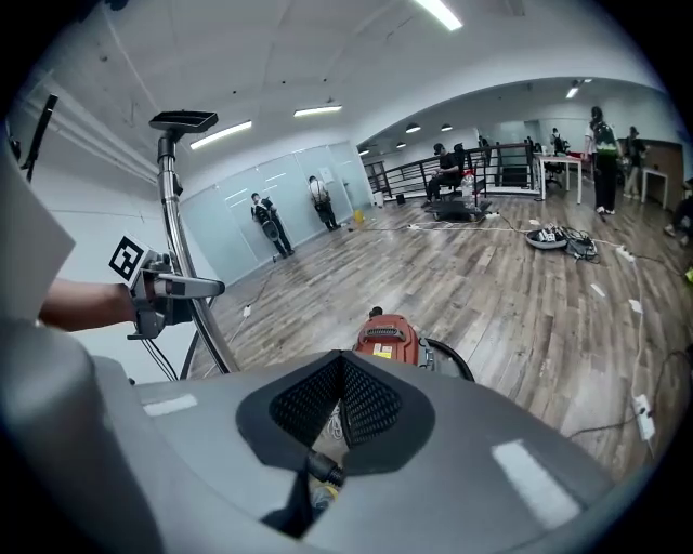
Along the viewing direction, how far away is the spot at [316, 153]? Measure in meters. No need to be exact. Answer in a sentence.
I'd say 3.6 metres.
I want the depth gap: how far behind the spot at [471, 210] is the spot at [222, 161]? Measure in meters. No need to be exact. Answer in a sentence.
It's 0.5 metres farther away.
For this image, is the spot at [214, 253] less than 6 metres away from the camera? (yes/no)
yes
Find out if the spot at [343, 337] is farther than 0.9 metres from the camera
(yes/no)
yes
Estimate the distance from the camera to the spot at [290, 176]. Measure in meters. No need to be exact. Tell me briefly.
3.6 metres, roughly.
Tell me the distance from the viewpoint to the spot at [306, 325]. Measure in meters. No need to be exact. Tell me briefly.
About 1.3 metres from the camera.
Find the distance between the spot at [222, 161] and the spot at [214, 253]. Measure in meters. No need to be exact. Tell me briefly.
Around 2.1 metres, point to point.
